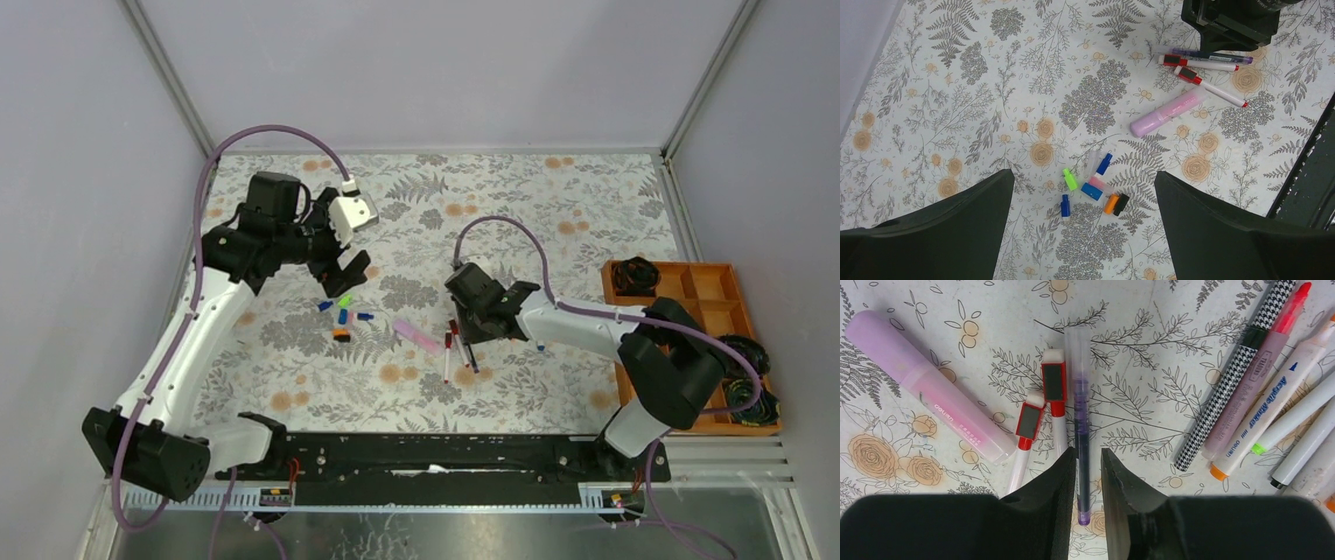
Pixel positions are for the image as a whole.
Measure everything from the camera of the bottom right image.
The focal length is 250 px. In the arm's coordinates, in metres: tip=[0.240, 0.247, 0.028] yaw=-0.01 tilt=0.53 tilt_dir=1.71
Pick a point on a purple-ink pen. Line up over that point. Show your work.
Purple-ink pen: pixel (1081, 426)
Spot straight below the gripper: (1091, 439)
Offset right in the picture ≈ -0.006 m
Offset up in the picture ≈ 0.012 m
Picture right, in the arm's axes = (cos(yaw), sin(yaw)) = (cos(-0.01), sin(-0.01)) = (1.000, -0.010)
Picture up, in the arm's axes = (-sin(yaw), cos(yaw)) = (0.010, 1.000)
Move = offset right · picture right + offset up · picture up = -0.006 · (1.000, -0.010) + 0.012 · (0.010, 1.000) = (-0.006, 0.012) m
New position = tip + move = (0.240, 0.247) + (-0.006, 0.012) = (0.234, 0.259) m
Distance to move = √((-0.006)² + 0.012²) = 0.013 m
Lined up already (within 0.02 m)? 0.013 < 0.02, so yes
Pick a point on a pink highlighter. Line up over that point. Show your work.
Pink highlighter: pixel (927, 391)
Spot straight below the gripper: (1091, 439)
Offset right in the picture ≈ -0.099 m
Offset up in the picture ≈ 0.036 m
Picture right, in the arm's axes = (cos(yaw), sin(yaw)) = (cos(-0.01), sin(-0.01)) = (1.000, -0.010)
Picture up, in the arm's axes = (-sin(yaw), cos(yaw)) = (0.010, 1.000)
Move = offset right · picture right + offset up · picture up = -0.099 · (1.000, -0.010) + 0.036 · (0.010, 1.000) = (-0.099, 0.037) m
New position = tip + move = (0.240, 0.247) + (-0.099, 0.037) = (0.141, 0.284) m
Distance to move = √((-0.099)² + 0.037²) = 0.106 m
Lined up already (within 0.02 m)? 0.106 ≥ 0.02, so no
